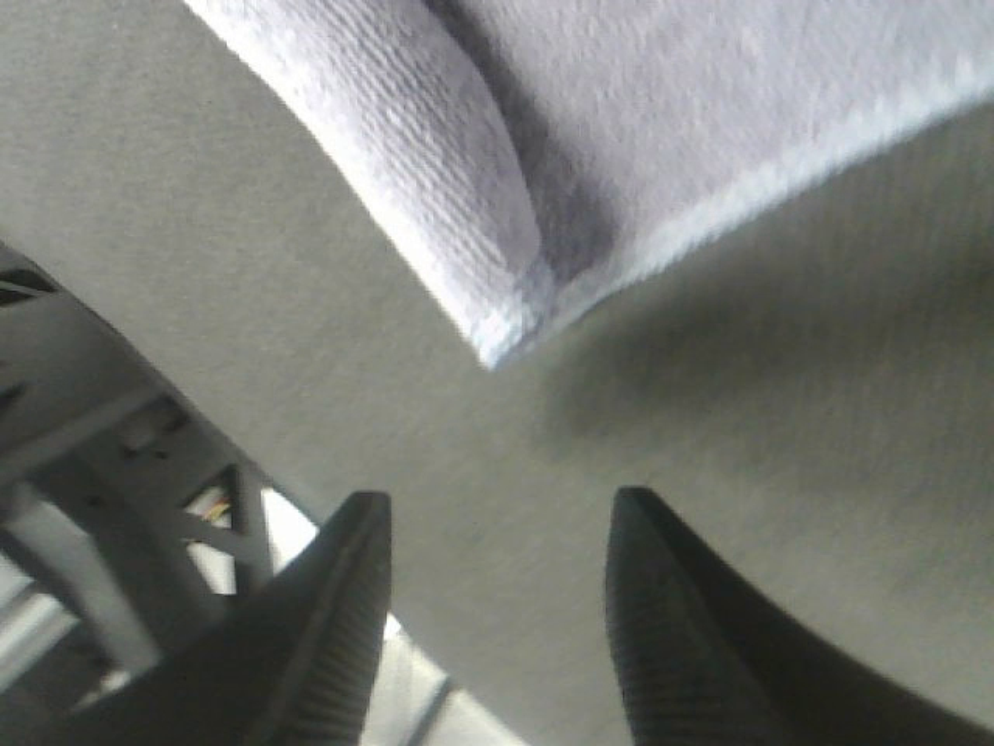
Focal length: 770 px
The TCP, moving up or down in the tool frame to center on the towel at (x=544, y=151), needs to go 2 inches up.
The towel at (x=544, y=151) sits 5 inches from the camera.
